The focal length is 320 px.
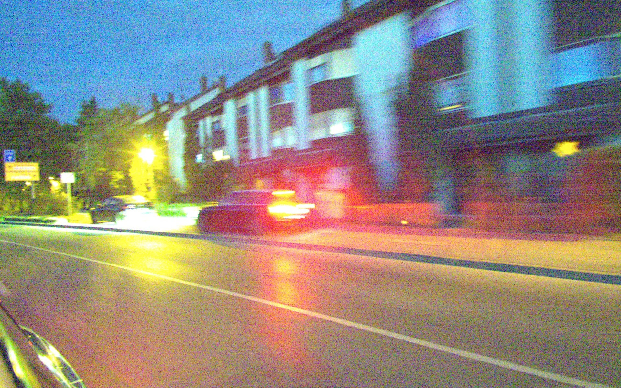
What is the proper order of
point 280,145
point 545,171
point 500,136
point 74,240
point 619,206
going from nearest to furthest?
point 619,206 → point 500,136 → point 545,171 → point 74,240 → point 280,145

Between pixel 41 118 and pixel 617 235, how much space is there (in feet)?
125

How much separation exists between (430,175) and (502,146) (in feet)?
10.7

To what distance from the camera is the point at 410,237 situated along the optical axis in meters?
8.74

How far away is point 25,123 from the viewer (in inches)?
1099

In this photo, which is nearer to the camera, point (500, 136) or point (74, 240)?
point (500, 136)

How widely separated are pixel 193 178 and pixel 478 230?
1770cm

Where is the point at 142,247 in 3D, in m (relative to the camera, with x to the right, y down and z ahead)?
(-5.09, 1.64, 10.04)

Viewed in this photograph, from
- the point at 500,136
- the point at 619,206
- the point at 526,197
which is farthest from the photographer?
the point at 500,136

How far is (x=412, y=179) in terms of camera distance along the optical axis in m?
9.64

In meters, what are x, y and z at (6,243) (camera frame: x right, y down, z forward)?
(-11.33, 1.86, 12.21)

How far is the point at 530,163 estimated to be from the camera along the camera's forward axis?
404 inches

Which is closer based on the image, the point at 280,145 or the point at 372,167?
the point at 372,167

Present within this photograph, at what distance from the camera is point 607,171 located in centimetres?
683

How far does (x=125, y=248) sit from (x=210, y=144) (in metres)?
14.5

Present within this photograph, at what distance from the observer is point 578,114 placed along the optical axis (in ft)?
28.2

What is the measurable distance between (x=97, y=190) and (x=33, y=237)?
18632mm

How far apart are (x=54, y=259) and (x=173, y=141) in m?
24.7

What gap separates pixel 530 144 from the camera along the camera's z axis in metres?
10.3

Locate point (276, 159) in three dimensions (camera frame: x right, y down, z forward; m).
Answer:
(-1.76, -2.00, 19.74)

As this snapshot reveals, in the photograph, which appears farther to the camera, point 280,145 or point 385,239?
point 280,145

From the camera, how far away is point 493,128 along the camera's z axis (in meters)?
9.99

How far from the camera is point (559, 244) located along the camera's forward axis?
7.02 metres
